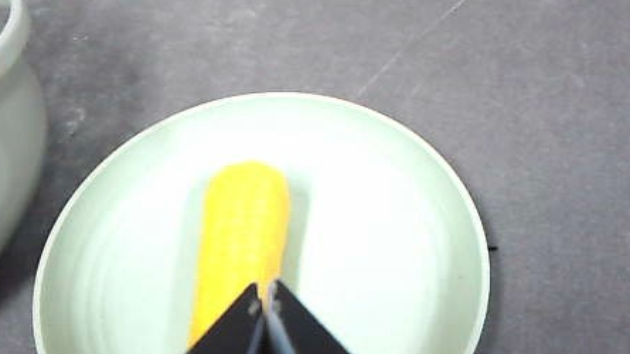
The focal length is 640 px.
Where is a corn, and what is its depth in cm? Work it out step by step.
Position in the image: (244, 242)
Edge pixels: (197, 250), (282, 261)
Apparent size = √((282 - 197)² + (261 - 250)²) = 86 px
Real size ≈ 3.8 cm
Distance = focal length × real size / apparent size = 640 × 3.8 / 86 = 28.3 cm
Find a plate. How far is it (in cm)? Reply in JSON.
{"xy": [397, 218], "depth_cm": 31.0}
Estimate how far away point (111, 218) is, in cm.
32.7
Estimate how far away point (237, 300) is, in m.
0.118
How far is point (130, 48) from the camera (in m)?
0.430
